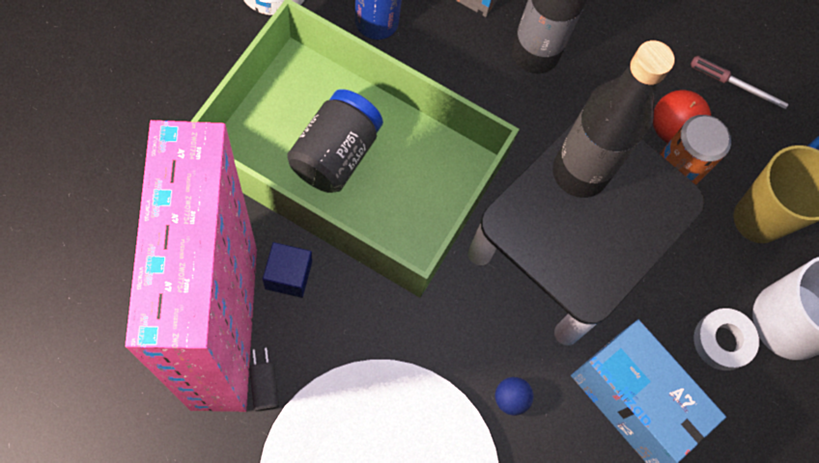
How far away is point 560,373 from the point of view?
3.233 ft

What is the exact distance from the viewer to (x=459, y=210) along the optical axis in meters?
1.03

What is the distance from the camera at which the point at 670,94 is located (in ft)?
3.47

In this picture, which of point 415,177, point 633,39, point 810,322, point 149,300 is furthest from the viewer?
point 633,39

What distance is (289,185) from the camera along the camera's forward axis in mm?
1029

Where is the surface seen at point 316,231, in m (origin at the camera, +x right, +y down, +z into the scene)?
(-0.102, -0.001, 0.997)

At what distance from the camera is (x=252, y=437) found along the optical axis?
36.93 inches

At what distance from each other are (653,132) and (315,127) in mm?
407

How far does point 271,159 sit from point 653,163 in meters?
0.42

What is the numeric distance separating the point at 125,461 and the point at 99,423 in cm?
4.7

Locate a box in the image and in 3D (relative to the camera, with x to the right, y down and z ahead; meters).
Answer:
[648, 396], at (0.237, 0.164, 0.906)

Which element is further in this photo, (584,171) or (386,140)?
(386,140)

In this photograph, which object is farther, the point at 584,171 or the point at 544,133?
the point at 544,133

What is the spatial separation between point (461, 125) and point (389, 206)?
0.12 m

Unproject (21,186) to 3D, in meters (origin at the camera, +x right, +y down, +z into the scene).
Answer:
(-0.427, -0.049, 1.007)

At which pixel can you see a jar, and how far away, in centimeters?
(335, 141), 97.5 centimeters

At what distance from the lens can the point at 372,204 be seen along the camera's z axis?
3.376 ft

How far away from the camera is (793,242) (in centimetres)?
105.8

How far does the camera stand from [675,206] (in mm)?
940
